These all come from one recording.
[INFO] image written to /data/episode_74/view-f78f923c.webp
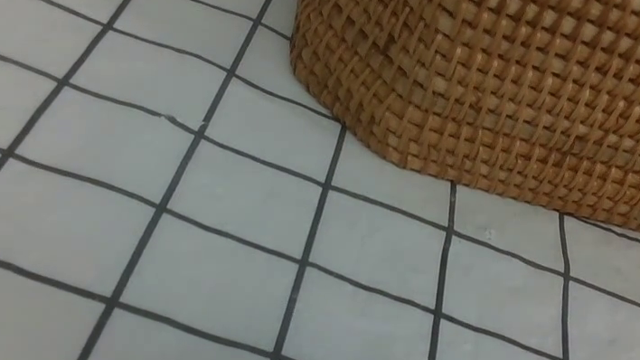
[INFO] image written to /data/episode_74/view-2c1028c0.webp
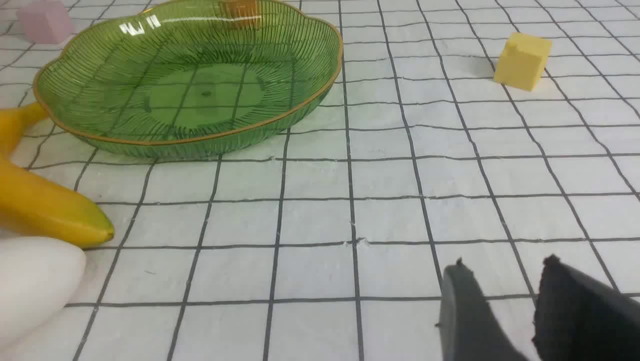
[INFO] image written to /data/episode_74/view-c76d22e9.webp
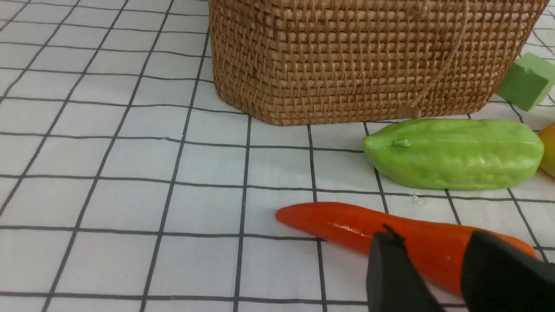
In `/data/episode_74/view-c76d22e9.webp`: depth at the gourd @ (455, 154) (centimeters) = 24
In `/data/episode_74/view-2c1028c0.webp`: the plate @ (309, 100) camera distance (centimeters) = 33
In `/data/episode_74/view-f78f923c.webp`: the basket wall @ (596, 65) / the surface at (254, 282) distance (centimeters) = 14
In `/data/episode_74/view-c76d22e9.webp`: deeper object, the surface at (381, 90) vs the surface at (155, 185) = surface at (381, 90)
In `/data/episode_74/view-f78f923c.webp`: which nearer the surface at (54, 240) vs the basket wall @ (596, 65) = surface at (54, 240)
